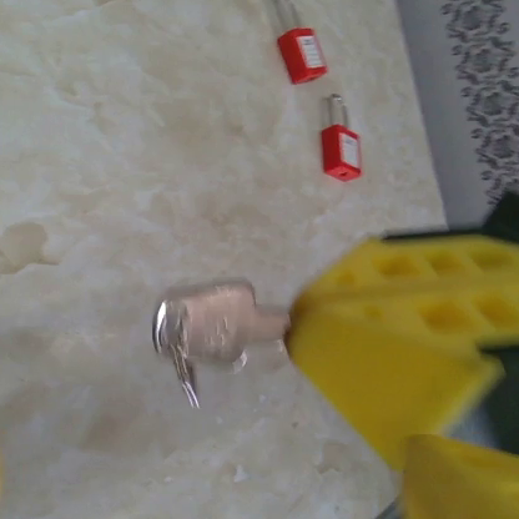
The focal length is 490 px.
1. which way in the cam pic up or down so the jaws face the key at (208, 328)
Up
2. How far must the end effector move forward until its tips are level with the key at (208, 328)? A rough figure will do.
Approximately 1 inch
